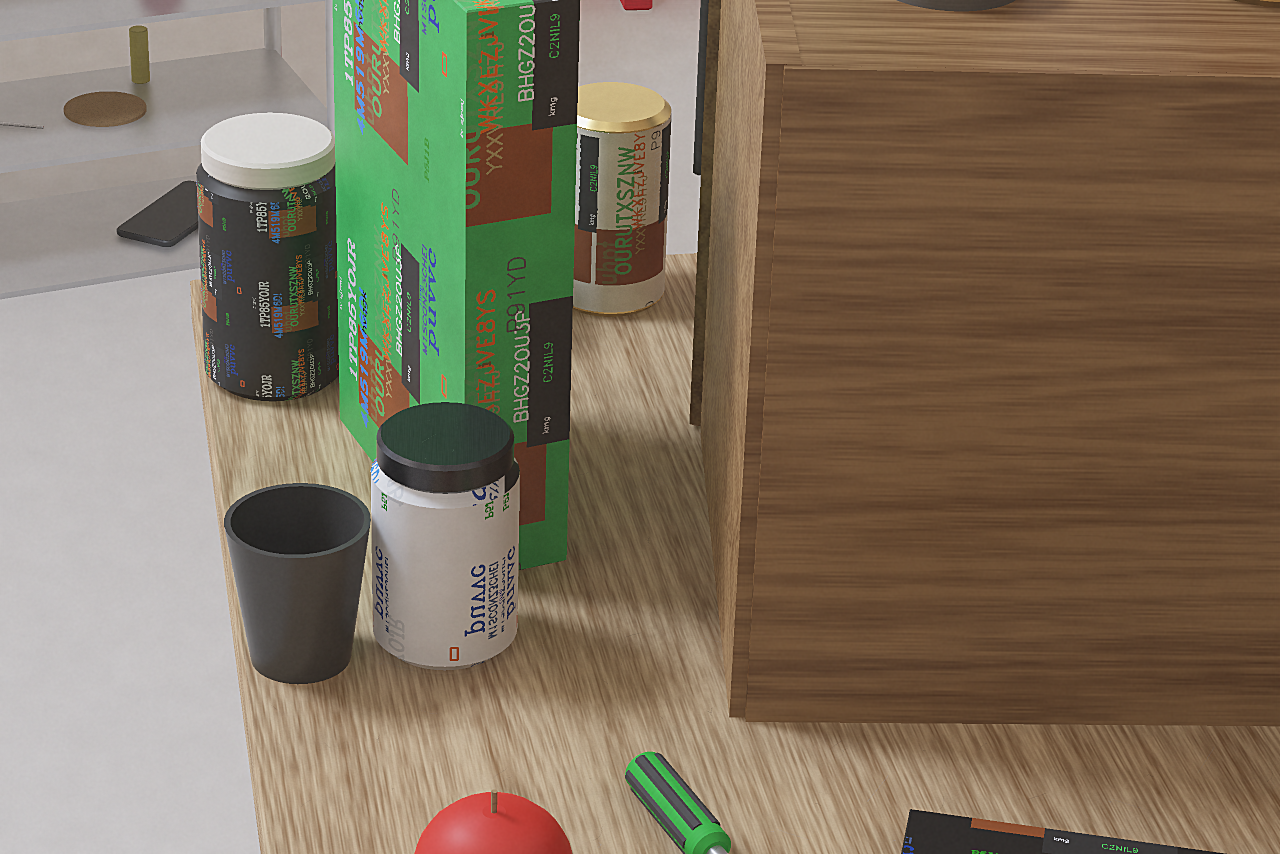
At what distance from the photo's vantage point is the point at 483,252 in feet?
4.645

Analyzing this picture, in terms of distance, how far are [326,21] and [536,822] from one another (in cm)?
223.9

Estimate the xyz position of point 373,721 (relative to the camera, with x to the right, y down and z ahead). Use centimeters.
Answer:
(-12.2, 13.5, 139.3)

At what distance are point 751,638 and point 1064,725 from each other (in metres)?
0.155

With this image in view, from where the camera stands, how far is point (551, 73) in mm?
1387

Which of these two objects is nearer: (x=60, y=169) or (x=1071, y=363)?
(x=1071, y=363)

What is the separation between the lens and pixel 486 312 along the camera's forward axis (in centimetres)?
143.2

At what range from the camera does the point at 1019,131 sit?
4.141 feet

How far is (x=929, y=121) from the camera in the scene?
4.130 feet

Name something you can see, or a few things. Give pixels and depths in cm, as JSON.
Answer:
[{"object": "can", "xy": [620, 198], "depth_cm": 171.6}, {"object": "jar", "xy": [445, 535], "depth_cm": 138.9}]

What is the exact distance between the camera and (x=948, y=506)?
1350mm

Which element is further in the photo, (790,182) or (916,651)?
(916,651)

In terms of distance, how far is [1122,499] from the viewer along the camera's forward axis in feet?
4.432

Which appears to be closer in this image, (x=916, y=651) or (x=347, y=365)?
(x=916, y=651)

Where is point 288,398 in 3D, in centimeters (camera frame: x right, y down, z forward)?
(-19.1, -1.5, 165.4)

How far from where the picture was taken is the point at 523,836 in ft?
4.019

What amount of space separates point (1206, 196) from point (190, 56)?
286.0 centimetres

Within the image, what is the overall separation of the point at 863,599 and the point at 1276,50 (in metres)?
0.304
